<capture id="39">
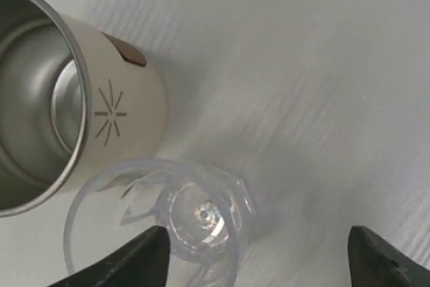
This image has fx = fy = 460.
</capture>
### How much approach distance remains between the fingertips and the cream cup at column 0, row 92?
About 7.4 centimetres.

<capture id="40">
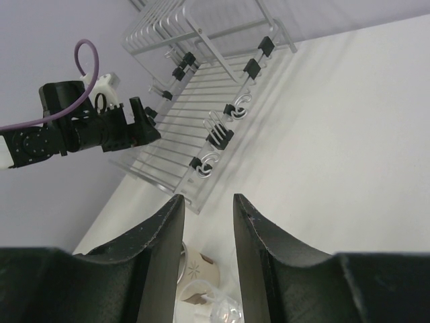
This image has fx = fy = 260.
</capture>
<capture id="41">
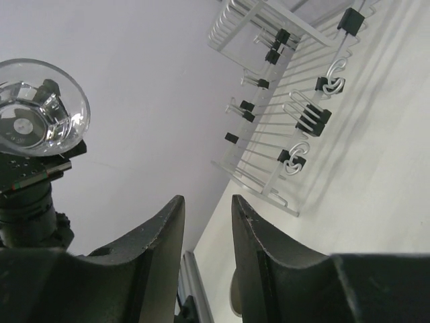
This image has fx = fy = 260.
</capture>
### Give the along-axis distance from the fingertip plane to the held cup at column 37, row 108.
About 6.7 centimetres.

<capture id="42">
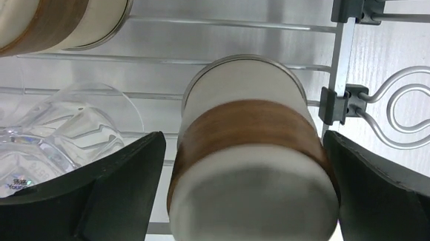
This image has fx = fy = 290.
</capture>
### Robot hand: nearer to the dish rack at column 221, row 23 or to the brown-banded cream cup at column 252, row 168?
The brown-banded cream cup.

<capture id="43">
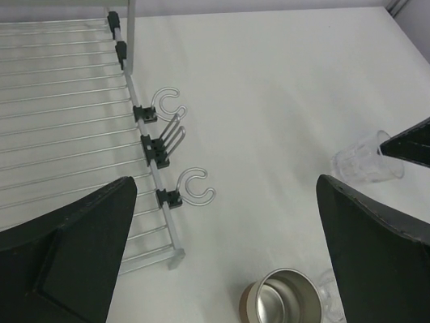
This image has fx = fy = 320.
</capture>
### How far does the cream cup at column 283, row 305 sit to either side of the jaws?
Right 7.5 centimetres.

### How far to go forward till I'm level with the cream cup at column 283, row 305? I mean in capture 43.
About 1.7 centimetres.

